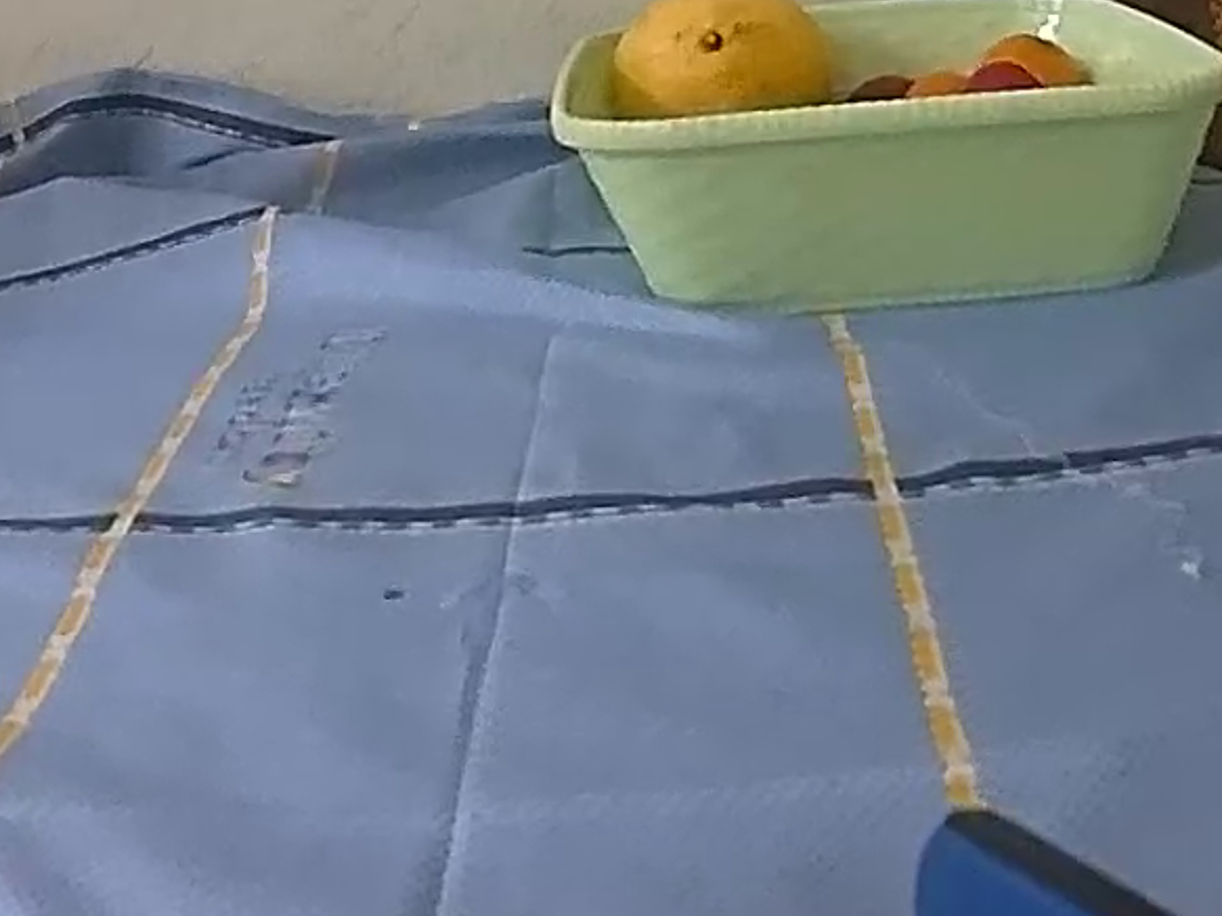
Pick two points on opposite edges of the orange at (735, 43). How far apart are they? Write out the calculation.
True size ≈ 6.5 cm
Edge pixels: (610, 55), (825, 35)
Size in pixels = sqrt((825 - 610)^2 + (55 - 35)^2) = 216 px
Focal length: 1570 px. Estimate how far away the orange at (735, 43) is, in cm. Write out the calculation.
Depth = focal length * true size / size in pixels = 1570 * 6.5 / 216 = 47.2 cm
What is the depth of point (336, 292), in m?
0.427
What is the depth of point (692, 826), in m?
0.219
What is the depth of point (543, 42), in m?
0.537
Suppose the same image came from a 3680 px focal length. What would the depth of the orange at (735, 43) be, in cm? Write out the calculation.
Depth = focal length * true size / size in pixels = 3680 * 6.5 / 216 = 110.7 cm
